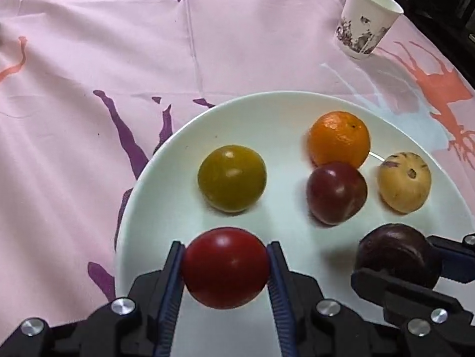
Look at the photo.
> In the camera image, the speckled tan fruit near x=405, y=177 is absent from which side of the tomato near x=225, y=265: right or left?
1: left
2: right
1
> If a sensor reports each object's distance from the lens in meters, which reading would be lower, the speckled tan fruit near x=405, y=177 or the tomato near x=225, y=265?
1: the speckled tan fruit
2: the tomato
2
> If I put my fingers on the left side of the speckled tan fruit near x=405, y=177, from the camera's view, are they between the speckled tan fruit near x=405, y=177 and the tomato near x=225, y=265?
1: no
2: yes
2
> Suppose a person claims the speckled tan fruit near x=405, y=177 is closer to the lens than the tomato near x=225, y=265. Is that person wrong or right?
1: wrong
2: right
1
